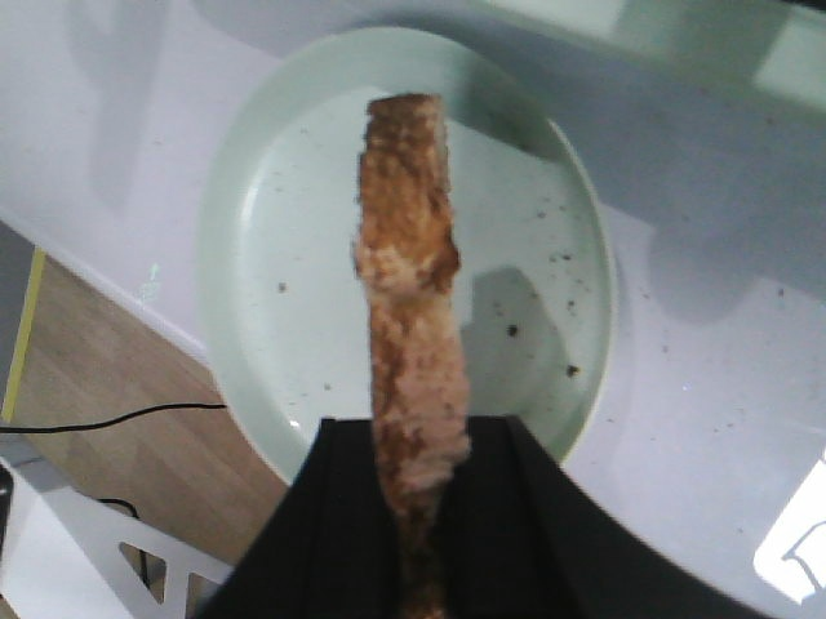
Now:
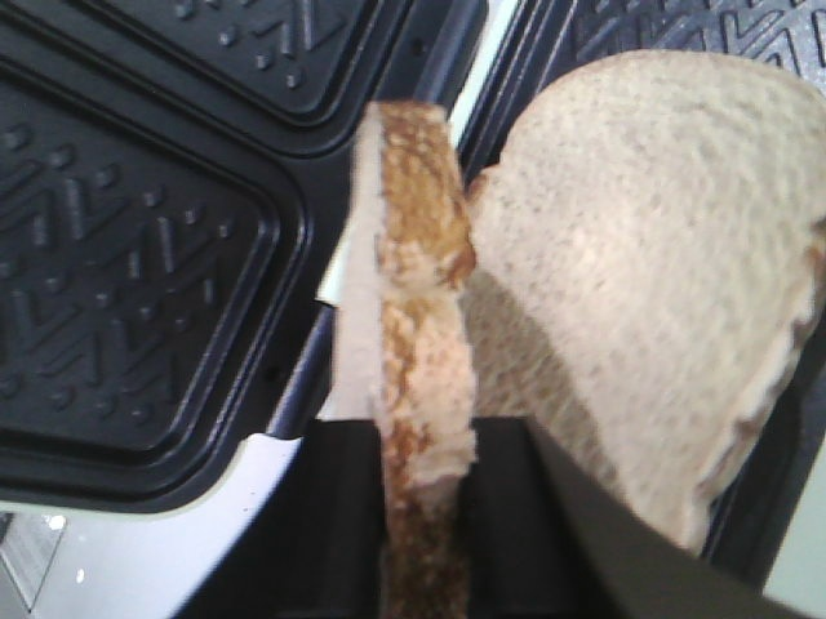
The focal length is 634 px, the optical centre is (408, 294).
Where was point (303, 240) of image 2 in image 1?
out of view
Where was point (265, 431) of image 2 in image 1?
out of view
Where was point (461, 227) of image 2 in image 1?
moved
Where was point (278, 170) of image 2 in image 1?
out of view
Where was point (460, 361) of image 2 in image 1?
moved
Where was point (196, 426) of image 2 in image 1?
out of view
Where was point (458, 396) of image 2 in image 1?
moved
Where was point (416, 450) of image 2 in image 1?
moved
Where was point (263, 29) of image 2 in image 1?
out of view
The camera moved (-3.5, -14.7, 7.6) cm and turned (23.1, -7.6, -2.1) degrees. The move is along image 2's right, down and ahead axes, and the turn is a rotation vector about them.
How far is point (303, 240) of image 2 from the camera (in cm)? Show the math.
Match in image 1: out of view, so can't triangulate
Depth: about 22.7 cm
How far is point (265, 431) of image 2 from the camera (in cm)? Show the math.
Match in image 1: out of view, so can't triangulate
Depth: about 23.4 cm
